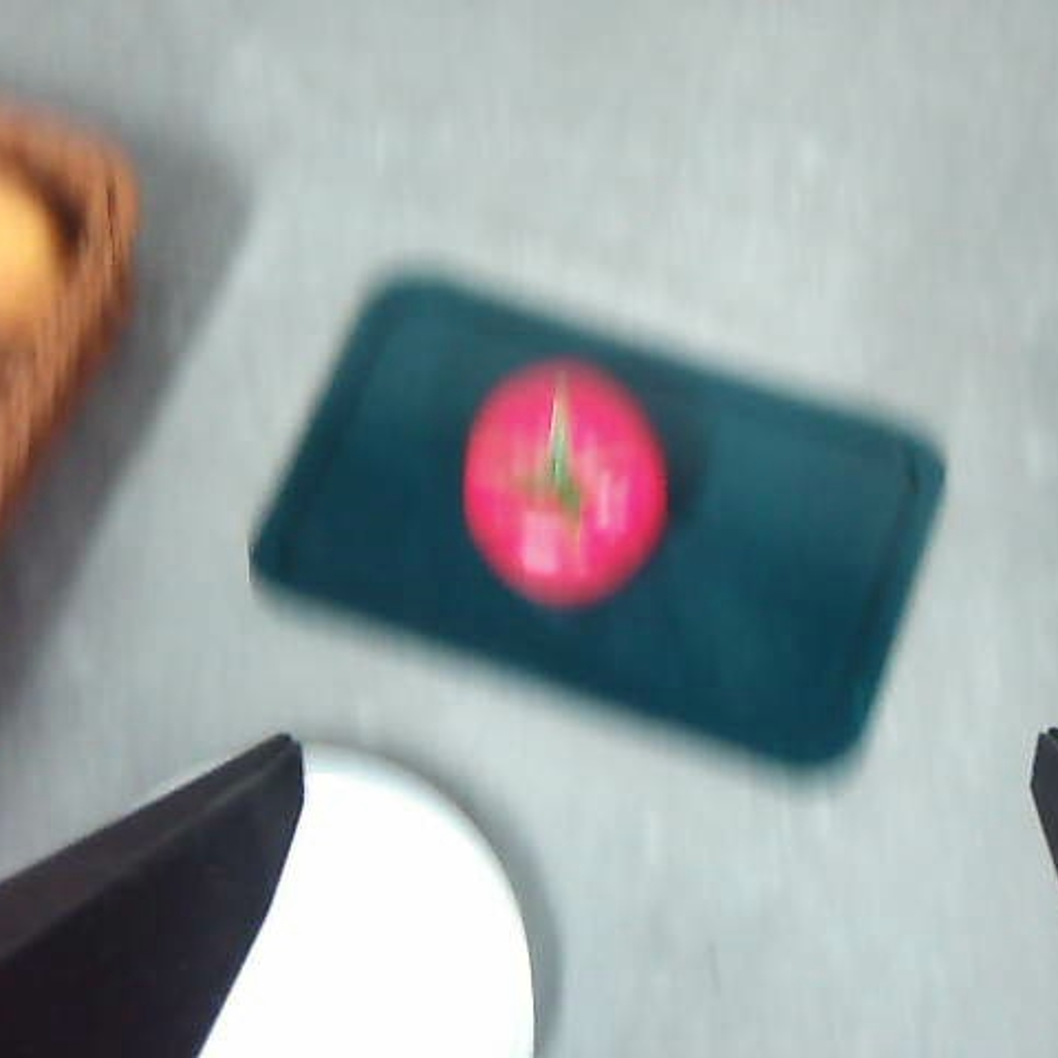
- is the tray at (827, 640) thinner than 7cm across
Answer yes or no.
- no
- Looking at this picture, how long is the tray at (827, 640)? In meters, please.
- 0.263m
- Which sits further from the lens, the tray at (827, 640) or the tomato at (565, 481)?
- the tray
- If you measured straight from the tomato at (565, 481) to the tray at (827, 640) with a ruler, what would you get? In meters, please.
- 0.134m
